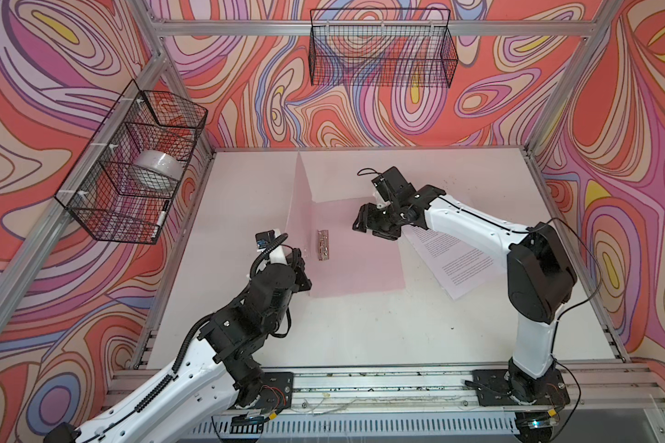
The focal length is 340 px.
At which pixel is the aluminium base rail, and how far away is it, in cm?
(430, 401), 73.5 cm
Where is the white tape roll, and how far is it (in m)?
(153, 168), 0.721 m
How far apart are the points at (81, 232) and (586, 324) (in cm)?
117.1
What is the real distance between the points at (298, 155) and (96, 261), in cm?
50.0
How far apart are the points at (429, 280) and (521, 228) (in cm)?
43.6
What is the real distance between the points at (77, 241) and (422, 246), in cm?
81.9
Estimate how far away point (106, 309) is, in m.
0.753
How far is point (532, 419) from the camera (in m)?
0.725
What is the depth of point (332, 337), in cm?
82.0
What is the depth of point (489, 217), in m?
0.571
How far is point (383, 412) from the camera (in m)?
0.722
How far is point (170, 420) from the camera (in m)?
0.533
